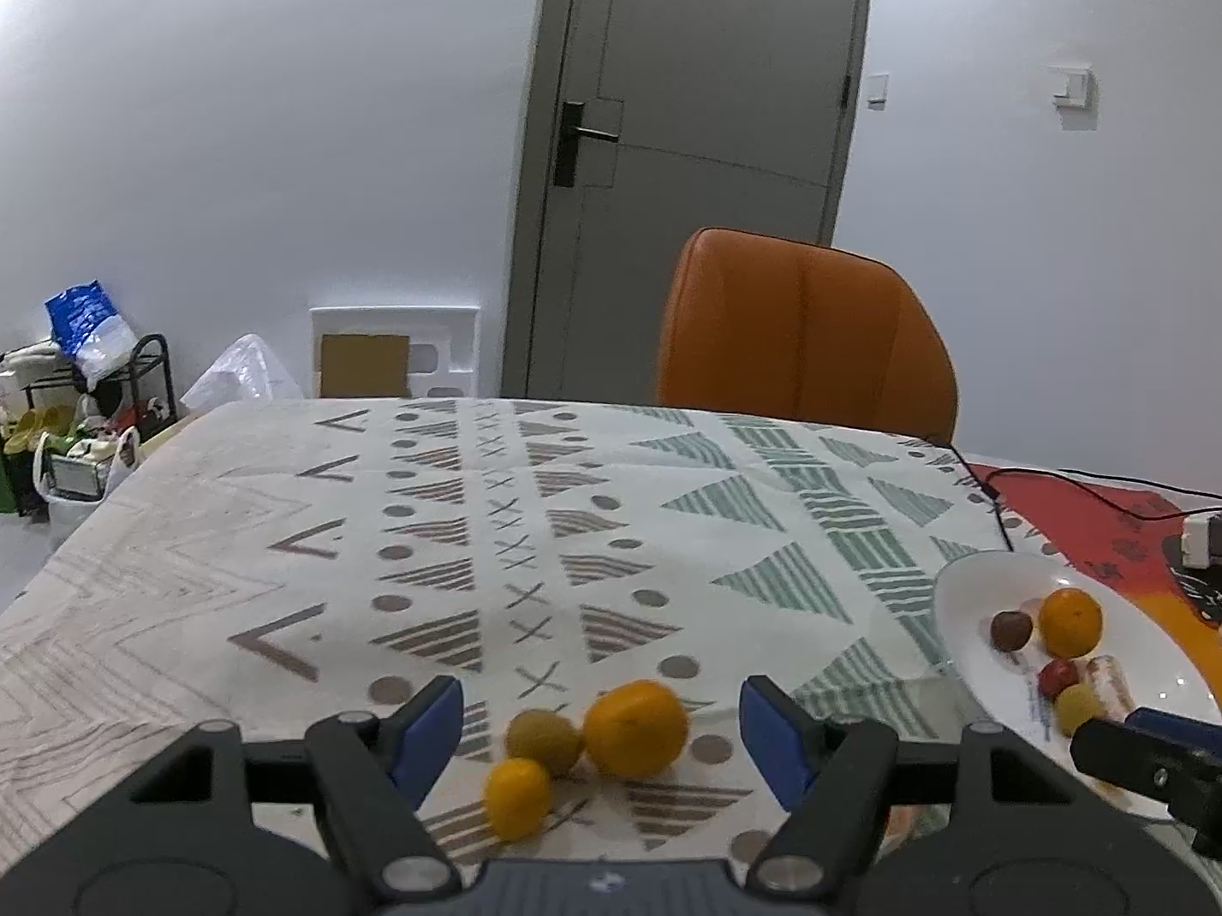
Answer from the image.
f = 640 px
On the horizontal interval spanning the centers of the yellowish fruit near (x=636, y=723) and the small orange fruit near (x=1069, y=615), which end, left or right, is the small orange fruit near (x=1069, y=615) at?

right

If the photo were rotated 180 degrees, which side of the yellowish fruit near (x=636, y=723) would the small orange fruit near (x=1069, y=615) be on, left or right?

left

